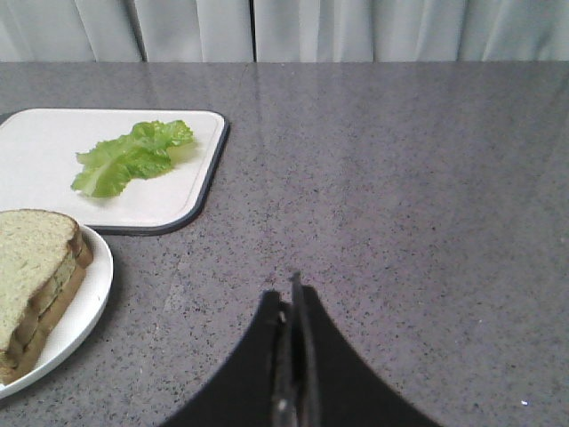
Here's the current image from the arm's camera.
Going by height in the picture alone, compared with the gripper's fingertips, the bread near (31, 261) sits higher.
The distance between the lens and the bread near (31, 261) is 0.349 m.
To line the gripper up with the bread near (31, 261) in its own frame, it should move 0.202 m to the left and 0.095 m down.
